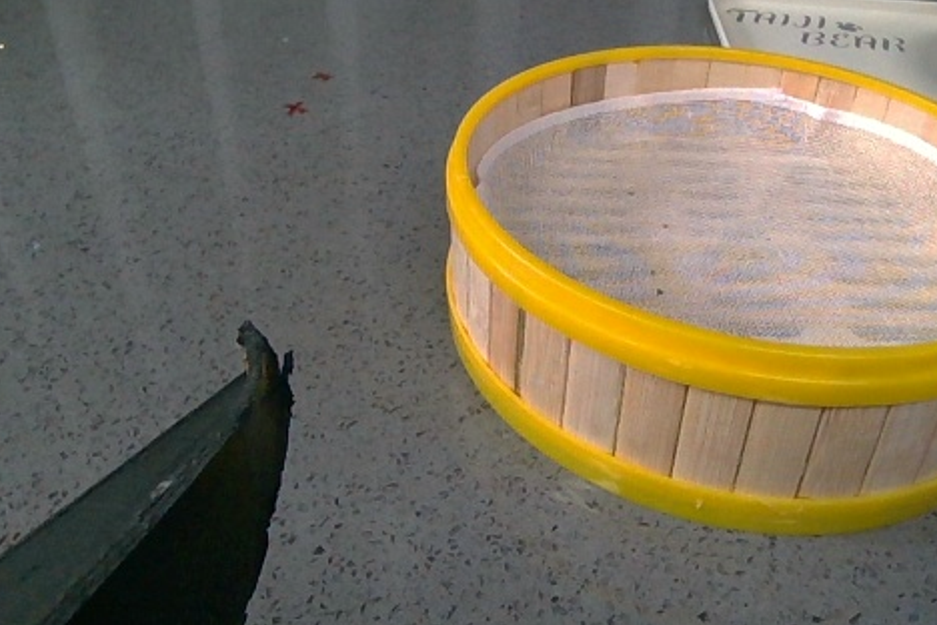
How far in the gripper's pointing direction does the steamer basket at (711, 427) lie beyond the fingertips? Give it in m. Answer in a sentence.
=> The along-axis distance from the fingertips to the steamer basket at (711, 427) works out to 0.081 meters.
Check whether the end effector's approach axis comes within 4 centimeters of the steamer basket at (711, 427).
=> no
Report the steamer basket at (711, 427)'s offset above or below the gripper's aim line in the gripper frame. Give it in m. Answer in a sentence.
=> In the gripper frame, the vertical correction needed to align with the steamer basket at (711, 427) is 0.087 meters down.
